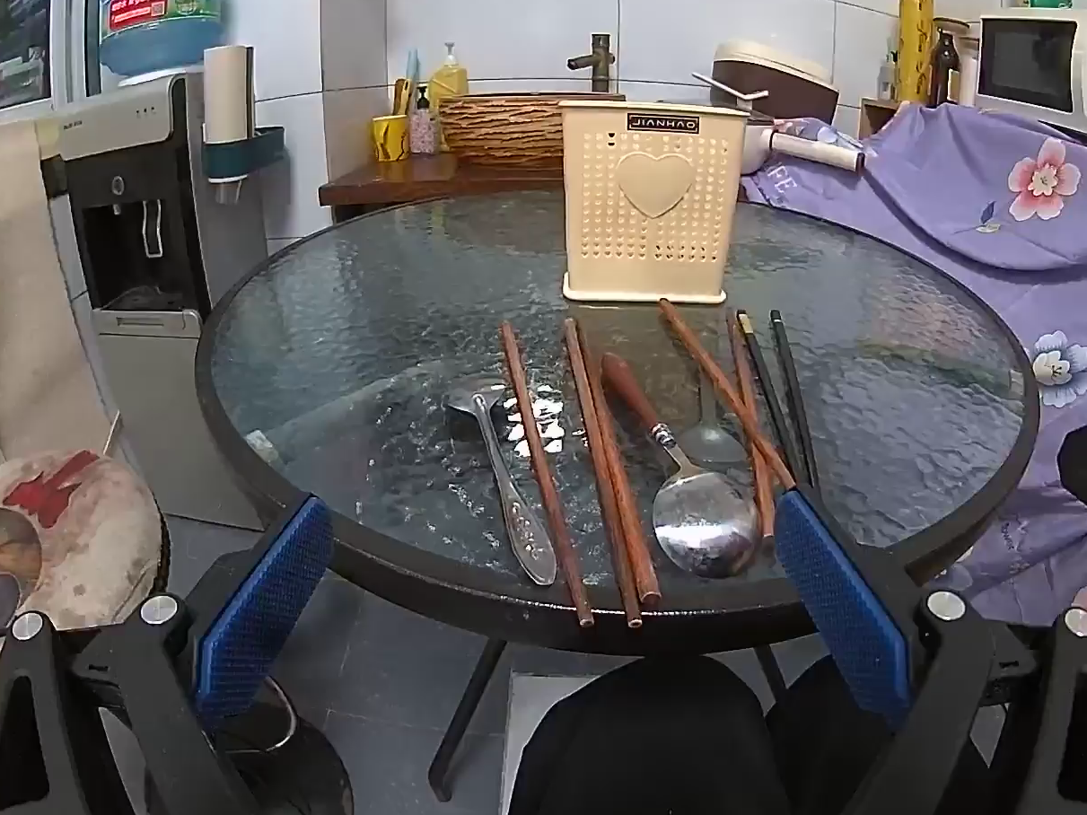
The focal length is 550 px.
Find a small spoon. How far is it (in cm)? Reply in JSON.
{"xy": [709, 441], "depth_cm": 26.1}
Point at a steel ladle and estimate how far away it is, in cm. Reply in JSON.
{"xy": [496, 463], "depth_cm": 25.4}
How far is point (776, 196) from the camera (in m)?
0.942
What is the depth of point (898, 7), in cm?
113.8
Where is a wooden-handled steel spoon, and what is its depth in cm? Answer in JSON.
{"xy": [700, 521], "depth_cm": 21.6}
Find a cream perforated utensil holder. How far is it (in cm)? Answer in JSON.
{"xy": [653, 203], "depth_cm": 40.5}
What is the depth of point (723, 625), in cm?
18.0
